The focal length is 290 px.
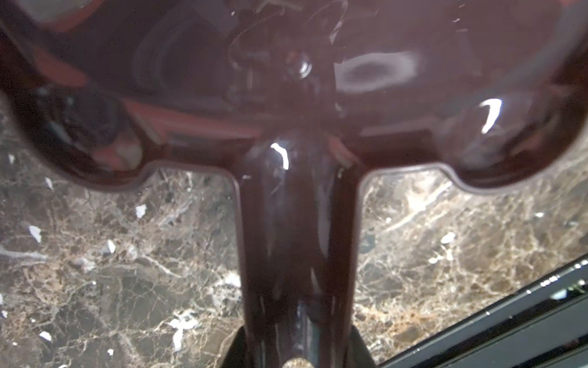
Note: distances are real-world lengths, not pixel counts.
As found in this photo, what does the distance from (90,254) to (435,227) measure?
15.5 cm

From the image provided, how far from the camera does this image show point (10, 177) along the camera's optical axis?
0.410 ft

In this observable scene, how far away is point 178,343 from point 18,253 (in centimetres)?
8.7

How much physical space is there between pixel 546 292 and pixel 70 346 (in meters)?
0.245

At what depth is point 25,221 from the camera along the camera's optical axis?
13.5 cm

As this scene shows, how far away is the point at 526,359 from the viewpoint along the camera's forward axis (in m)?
0.146

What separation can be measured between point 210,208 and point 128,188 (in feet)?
0.112

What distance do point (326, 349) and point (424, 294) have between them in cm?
7.7

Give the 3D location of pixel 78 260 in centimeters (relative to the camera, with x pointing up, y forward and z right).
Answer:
(-3.4, 14.2, -10.2)

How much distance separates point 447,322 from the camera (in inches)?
5.49

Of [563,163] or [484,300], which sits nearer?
[563,163]

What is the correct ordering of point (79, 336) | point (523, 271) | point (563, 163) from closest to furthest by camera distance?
point (563, 163)
point (523, 271)
point (79, 336)

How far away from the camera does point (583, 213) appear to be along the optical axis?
10.9cm

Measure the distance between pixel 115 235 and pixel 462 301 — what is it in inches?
6.27

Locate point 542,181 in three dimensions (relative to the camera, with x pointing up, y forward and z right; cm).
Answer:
(0.1, 10.5, 9.1)

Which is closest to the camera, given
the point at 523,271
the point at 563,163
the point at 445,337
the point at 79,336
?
the point at 563,163

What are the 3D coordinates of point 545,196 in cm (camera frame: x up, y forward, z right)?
(-0.4, 10.8, 9.4)

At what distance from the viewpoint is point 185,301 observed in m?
0.148

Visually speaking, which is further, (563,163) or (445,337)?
(445,337)

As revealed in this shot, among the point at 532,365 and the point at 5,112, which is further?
the point at 532,365

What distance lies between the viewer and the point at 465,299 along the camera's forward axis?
0.132 m

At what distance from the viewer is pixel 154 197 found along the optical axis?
123 millimetres

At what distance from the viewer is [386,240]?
0.122 metres
